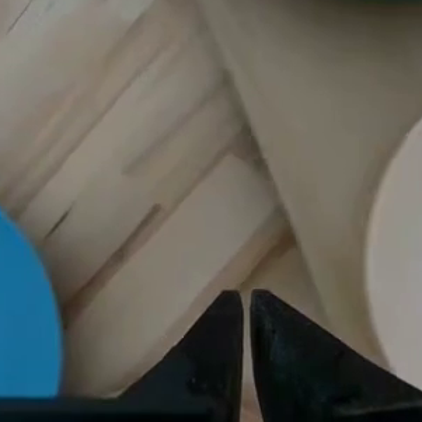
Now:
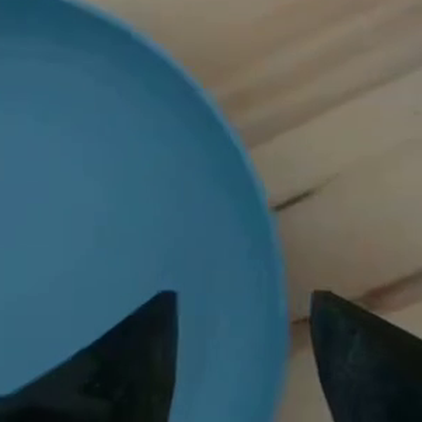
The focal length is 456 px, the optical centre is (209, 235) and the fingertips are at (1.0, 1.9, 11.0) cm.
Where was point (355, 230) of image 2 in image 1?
[95, 224]
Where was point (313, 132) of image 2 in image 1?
[56, 182]
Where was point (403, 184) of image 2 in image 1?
[110, 189]
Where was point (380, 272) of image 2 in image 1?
[114, 243]
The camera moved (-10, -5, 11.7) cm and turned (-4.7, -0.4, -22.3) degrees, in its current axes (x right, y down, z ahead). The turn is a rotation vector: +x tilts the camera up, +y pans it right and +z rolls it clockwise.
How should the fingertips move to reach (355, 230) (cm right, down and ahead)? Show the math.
In image 1: (95, 224)
Lens distortion: small
With the camera's turn undone = (95, 224) rotated by (4.7, 0.4, 22.3) degrees = (117, 145)
Shift in x = 117 - 355 = -238 px
Pixels from centre = 117 - 209 = -92 px
Depth = (focal length * move right - pixels from centre * move ahead) / shift = (456 * (-10) - (-92) * 11.7) / (-238) = (-4560 - (-1076.4)) / (-238) = -3483.6 / (-238) = 14.6 cm
Right of the camera = (x - centre x) * depth / focal length = (355 - 209) * 14.6 / 456 = 4.7 cm
Down from the camera = (y - centre y) * depth / focal length = (230 - 235) * 14.6 / 456 = -0.2 cm
Offset = (right, down, depth) - fingertips = (4.7, -0.2, 14.6) - (1.0, 1.9, 11.0) = (3.7, -2.1, 3.6) cm
Would closing now pinch that exact spot? no
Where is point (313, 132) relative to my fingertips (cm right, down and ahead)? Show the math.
In image 1: (56, 182)
Lens distortion: small
With the camera's turn undone = (56, 182) rotated by (4.7, 0.4, 22.3) degrees = (96, 90)
Shift in x = 96 - 313 = -217 px
Pixels from centre = 96 - 209 = -113 px
Depth = (focal length * move right - pixels from centre * move ahead) / shift = (456 * (-10) - (-113) * 11.7) / (-217) = (-4560 - (-1322.1)) / (-217) = -3237.9 / (-217) = 14.9 cm
Right of the camera = (x - centre x) * depth / focal length = (313 - 209) * 14.9 / 456 = 3.4 cm
Down from the camera = (y - centre y) * depth / focal length = (132 - 235) * 14.9 / 456 = -3.4 cm
Offset = (right, down, depth) - fingertips = (3.4, -3.4, 14.9) - (1.0, 1.9, 11.0) = (2.4, -5.3, 3.9) cm
Would closing now pinch that exact spot? no
